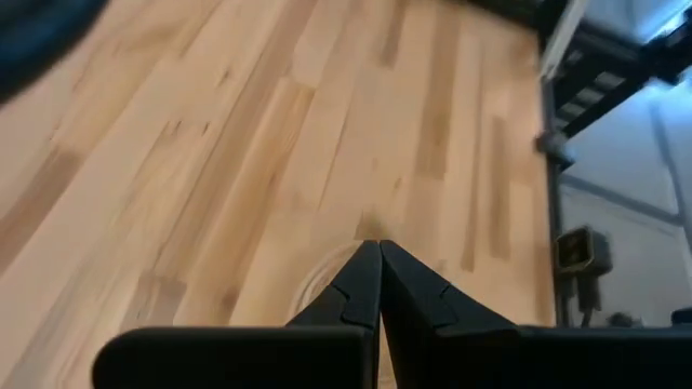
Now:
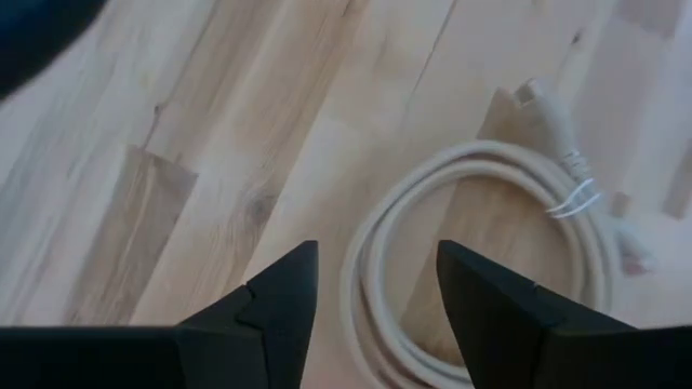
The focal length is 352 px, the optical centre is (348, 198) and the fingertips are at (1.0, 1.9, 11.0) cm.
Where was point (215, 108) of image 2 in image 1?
[198, 243]
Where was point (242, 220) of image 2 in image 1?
[217, 310]
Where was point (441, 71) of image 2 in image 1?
[329, 206]
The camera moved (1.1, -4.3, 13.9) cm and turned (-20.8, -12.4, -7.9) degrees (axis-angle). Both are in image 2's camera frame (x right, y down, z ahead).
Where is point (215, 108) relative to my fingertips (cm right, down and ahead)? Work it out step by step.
Same point in image 1: (198, 243)
Lens distortion: small
With the camera's turn undone = (198, 243) rotated by (20.8, 12.4, 7.9) degrees = (283, 99)
Shift in x = 283 − 215 = 68 px
Pixels from centre = 283 − 348 = -65 px
Depth = (focal length × move right − pixels from centre × move ahead) / shift = (352 × 1.1 − (-65) × 13.9) / 68 = (387.2 − (-903.5)) / 68 = 1290.7 / 68 = 19.0 cm
Right of the camera = (x − centre x) × depth / focal length = (215 − 348) × 19.0 / 352 = -7.2 cm
Down from the camera = (y − centre y) × depth / focal length = (108 − 198) × 19.0 / 352 = -4.9 cm
Offset = (right, down, depth) − fingertips = (-7.2, -4.9, 19.0) − (1.0, 1.9, 11.0) = (-8.2, -6.8, 8.0) cm
Between the fingers? no
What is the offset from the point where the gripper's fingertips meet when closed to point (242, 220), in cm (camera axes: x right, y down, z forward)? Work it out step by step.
Same point in image 1: (217, 310)
Lens distortion: small
With the camera's turn undone = (217, 310) rotated by (20.8, 12.4, 7.9) degrees = (298, 164)
Shift in x = 298 − 242 = 56 px
Pixels from centre = 298 − 348 = -50 px
Depth = (focal length × move right − pixels from centre × move ahead) / shift = (352 × 1.1 − (-50) × 13.9) / 56 = (387.2 − (-695)) / 56 = 1082.2 / 56 = 19.3 cm
Right of the camera = (x − centre x) × depth / focal length = (242 − 348) × 19.3 / 352 = -5.8 cm
Down from the camera = (y − centre y) × depth / focal length = (220 − 198) × 19.3 / 352 = 1.2 cm
Offset = (right, down, depth) − fingertips = (-5.8, 1.2, 19.3) − (1.0, 1.9, 11.0) = (-6.8, -0.7, 8.3) cm
Between the fingers? no
